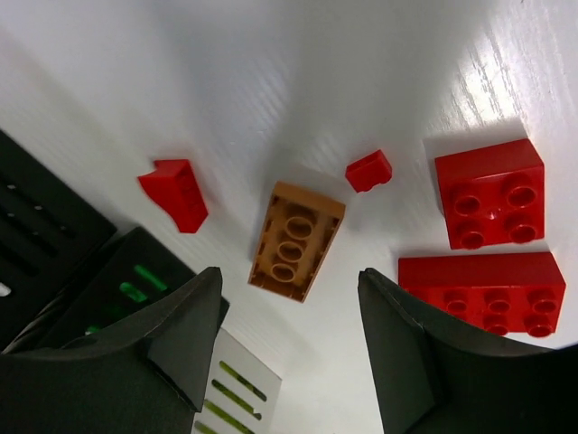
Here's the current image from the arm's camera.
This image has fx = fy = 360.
Input: What about the square block located at (489, 192), within 19 centimetres of the jaw tips? Return a boolean.
Output: True
Input: Align with the long block located at (480, 281): left or right?
Output: right
Input: The small cube located at (369, 171) - right of the hand or not? Return a boolean.
Output: True
Input: Right or left: which way to slide the gripper toward the wedge located at (178, 192)?
Output: left
Input: The gripper needs to line up with the orange-brown brick located at (297, 240); what side-to-side move does that take (centimeters)?
Output: right 0.4
